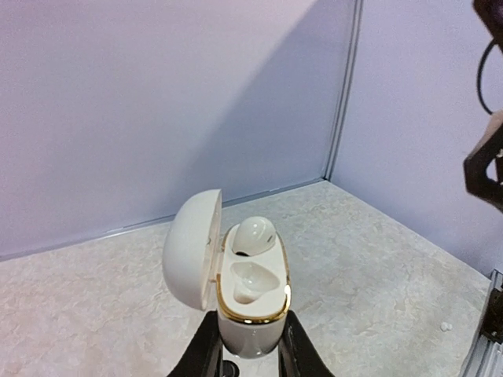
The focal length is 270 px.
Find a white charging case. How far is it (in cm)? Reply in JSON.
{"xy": [254, 292], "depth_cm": 7.5}
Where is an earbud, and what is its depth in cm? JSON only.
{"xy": [255, 233], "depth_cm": 9.1}
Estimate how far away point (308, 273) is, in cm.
54.9
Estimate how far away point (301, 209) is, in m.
0.788
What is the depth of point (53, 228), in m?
0.510
